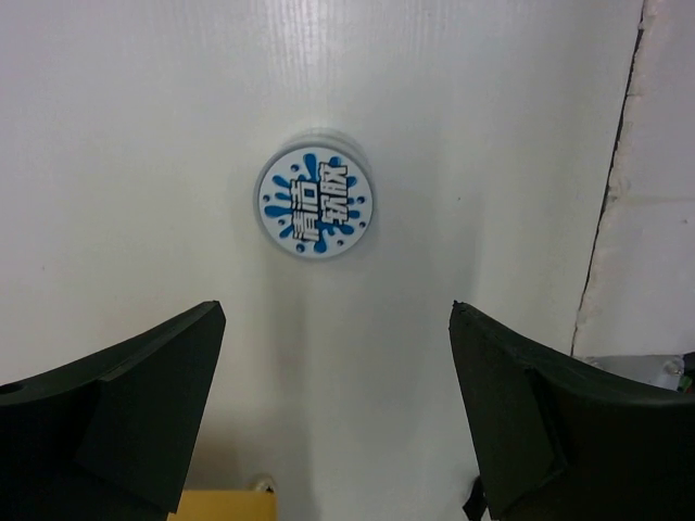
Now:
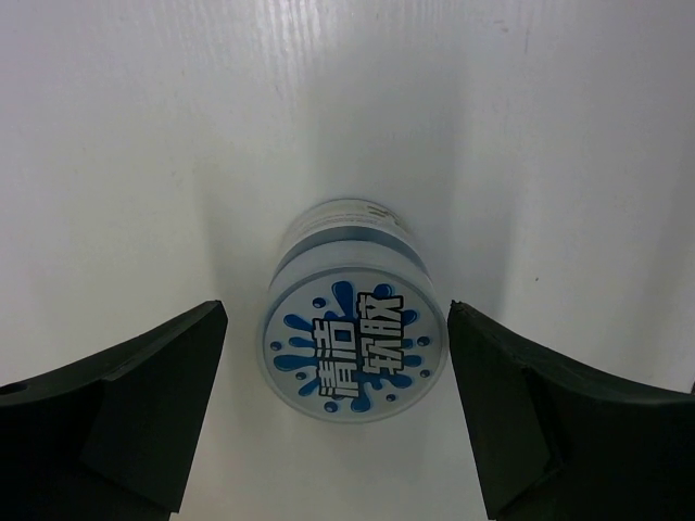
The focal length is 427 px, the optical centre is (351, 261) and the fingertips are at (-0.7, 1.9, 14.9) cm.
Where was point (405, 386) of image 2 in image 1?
[349, 234]
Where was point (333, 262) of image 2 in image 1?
[305, 143]
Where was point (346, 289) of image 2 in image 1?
[312, 158]
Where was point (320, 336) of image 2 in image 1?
[295, 192]
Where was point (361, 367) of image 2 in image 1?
[320, 217]
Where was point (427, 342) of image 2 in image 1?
[363, 200]
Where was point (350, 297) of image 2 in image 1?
[314, 165]
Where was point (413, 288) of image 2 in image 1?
[354, 161]
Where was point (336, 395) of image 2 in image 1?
[304, 239]
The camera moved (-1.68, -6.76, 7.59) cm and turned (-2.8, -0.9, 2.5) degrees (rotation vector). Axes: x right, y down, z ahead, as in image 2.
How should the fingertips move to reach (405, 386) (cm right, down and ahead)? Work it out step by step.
Match in image 1: (349, 234)
Lens distortion: small
Without the rotation = (349, 234) rotated by (2.8, 0.9, -2.5) degrees = (354, 213)
Shift in y = 213 - 386 = -173 px
Pixels from centre = 213 - 261 = -48 px
Depth = (focal length * move down - pixels from centre * move ahead) / shift = (427 * (-6.76) - (-48) * 7.59) / (-173) = (-2886.52 - (-364.32)) / (-173) = -2522.2 / (-173) = 14.6 cm
Right of the camera = (x - centre x) * depth / focal length = (405 - 351) * 14.6 / 427 = 1.8 cm
Down from the camera = (y - centre y) * depth / focal length = (386 - 261) * 14.6 / 427 = 4.3 cm
Offset = (right, down, depth) - fingertips = (1.8, 4.3, 14.6) - (-0.7, 1.9, 14.9) = (2.5, 2.4, -0.3) cm
Would closing now pinch that exact spot? maybe
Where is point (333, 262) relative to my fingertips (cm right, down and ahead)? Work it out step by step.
Match in image 1: (305, 143)
Lens distortion: small
Without the rotation = (305, 143) rotated by (2.8, 0.9, -2.5) degrees = (306, 122)
Shift in y = 122 - 262 = -140 px
Pixels from centre = 122 - 261 = -139 px
Depth = (focal length * move down - pixels from centre * move ahead) / shift = (427 * (-6.76) - (-139) * 7.59) / (-140) = (-2886.52 - (-1055.01)) / (-140) = -1831.51 / (-140) = 13.1 cm
Right of the camera = (x - centre x) * depth / focal length = (333 - 351) * 13.1 / 427 = -0.6 cm
Down from the camera = (y - centre y) * depth / focal length = (262 - 261) * 13.1 / 427 = 0.0 cm
Offset = (right, down, depth) - fingertips = (-0.6, 0.0, 13.1) - (-0.7, 1.9, 14.9) = (0.1, -1.9, -1.8) cm
Would closing now pinch that exact spot? no
